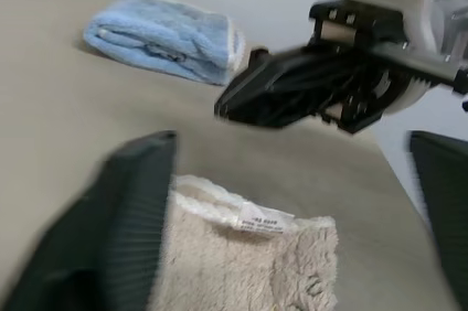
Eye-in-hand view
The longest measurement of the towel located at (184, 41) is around 0.149m.
